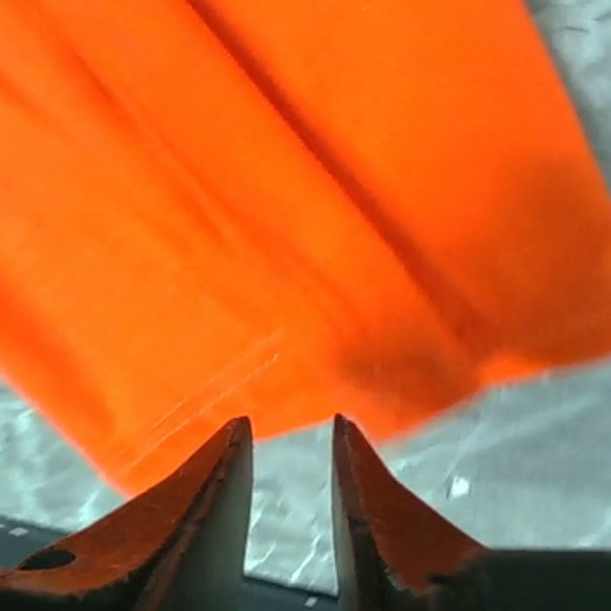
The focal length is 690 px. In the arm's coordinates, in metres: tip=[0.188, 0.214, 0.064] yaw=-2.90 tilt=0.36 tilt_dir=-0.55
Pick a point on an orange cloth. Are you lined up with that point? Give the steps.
Orange cloth: pixel (278, 181)
Spot straight below the gripper: (335, 332)
Offset right in the image: about -0.015 m
Offset up in the image: about 0.041 m
Image right, in the arm's axes = (cos(yaw), sin(yaw)) = (cos(-2.90), sin(-2.90)) = (-0.971, -0.239)
Image up, in the arm's axes = (-sin(yaw), cos(yaw)) = (0.239, -0.971)
Move = offset right * image right + offset up * image up = -0.015 * (-0.971, -0.239) + 0.041 * (0.239, -0.971) = (0.024, -0.036) m
Goal = tip + move = (0.188, 0.214) + (0.024, -0.036) = (0.212, 0.178) m
Distance to move = sqrt(0.024^2 + (-0.036)^2) = 0.043 m
Lined up (within 0.02 m)? 0.043 >= 0.02, so no
